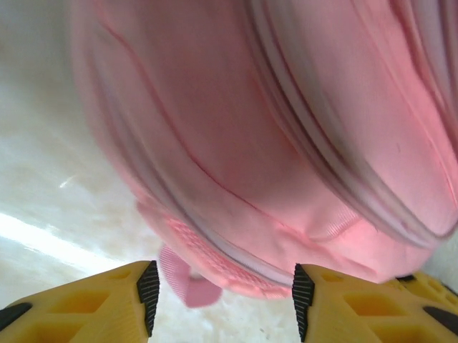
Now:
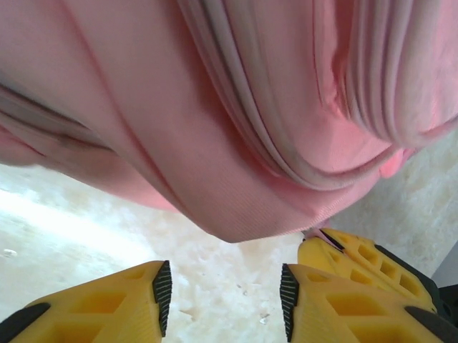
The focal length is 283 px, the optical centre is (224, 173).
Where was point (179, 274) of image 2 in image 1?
[204, 319]
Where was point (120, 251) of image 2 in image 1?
hidden
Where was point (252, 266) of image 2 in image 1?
[275, 309]
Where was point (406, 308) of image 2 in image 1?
on the gripper
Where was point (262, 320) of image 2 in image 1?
out of view
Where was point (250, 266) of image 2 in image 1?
[272, 309]
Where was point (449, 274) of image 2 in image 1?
out of view
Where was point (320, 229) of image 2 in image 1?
hidden
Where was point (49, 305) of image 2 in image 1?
on the gripper
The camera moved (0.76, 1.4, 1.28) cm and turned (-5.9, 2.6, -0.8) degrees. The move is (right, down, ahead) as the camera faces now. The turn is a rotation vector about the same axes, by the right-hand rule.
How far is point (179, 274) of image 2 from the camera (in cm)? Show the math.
Same point in image 1: (204, 319)
Lens distortion: small
Without the rotation = (204, 319) rotated by (5.9, -2.6, 0.8) degrees = (190, 284)
Disparity in x = 190 - 179 = 11 px
Pixels from centre = 190 - 224 = -34 px
Depth = (focal length * move right - pixels from centre * move ahead) / disparity = (283 * 0.76 - (-34) * 1.28) / 11 = (215.08 - (-43.52)) / 11 = 258.6 / 11 = 23.5 cm
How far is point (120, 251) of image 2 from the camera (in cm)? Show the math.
Same point in image 1: hidden, so can't triangulate
Depth by eye: about 19.7 cm
